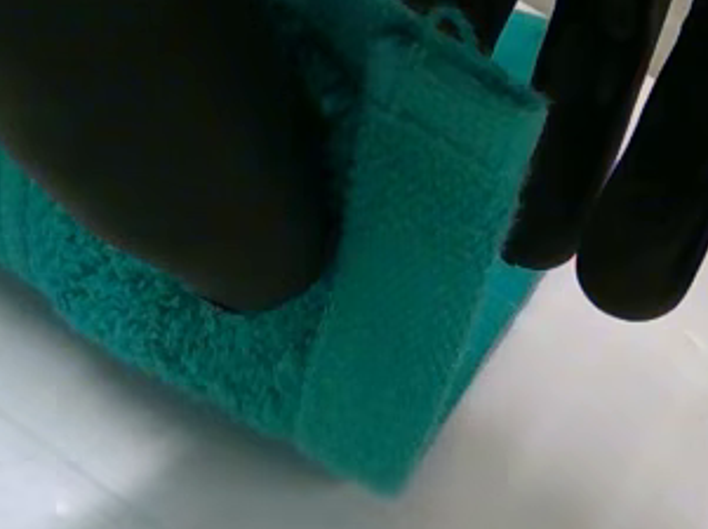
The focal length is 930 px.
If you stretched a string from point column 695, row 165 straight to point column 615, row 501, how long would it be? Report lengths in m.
0.102 m
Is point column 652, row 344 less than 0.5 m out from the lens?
Yes
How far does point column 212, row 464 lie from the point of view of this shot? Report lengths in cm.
16.6 cm
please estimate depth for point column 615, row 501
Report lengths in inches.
7.7 in
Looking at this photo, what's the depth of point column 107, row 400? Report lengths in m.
0.170 m
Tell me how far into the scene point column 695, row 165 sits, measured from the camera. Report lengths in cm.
11.9 cm
